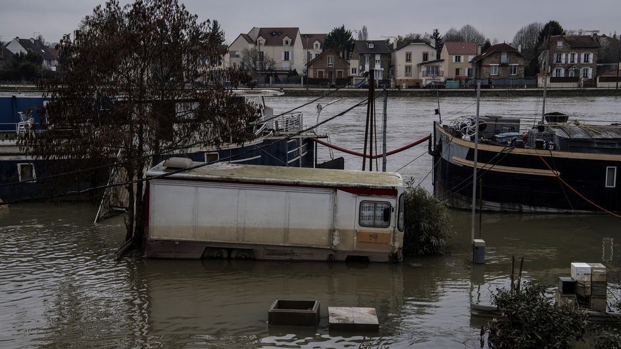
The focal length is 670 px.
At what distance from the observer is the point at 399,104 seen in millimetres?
77812

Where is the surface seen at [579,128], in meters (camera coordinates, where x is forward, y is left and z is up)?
(25.47, -10.20, 1.75)

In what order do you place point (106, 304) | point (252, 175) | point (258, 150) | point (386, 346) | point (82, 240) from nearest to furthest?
point (386, 346), point (106, 304), point (252, 175), point (82, 240), point (258, 150)

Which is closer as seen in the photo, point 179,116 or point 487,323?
point 487,323

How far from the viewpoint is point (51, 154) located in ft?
54.6

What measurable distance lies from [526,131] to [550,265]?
13076 mm

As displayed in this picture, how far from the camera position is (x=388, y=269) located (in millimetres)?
15391

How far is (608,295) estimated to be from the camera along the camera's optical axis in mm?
13320

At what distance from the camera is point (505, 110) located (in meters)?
68.1

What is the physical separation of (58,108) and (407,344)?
34.4ft

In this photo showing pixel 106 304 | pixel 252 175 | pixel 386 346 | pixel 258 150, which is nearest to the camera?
pixel 386 346

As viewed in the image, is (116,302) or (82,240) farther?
(82,240)

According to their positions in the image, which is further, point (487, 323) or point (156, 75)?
point (156, 75)

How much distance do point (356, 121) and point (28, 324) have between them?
50369 millimetres

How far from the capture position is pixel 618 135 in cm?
2584

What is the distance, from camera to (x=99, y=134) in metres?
16.5

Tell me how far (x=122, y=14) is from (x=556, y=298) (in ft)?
39.9

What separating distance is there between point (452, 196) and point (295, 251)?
12.1 meters

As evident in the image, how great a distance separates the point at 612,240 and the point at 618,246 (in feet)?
2.45

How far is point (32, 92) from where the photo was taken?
1088 inches

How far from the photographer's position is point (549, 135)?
25391 mm

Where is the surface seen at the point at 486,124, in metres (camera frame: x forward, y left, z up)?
(28.75, -7.54, 2.14)

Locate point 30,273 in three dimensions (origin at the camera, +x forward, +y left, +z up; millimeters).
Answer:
(15281, 6375, -2262)
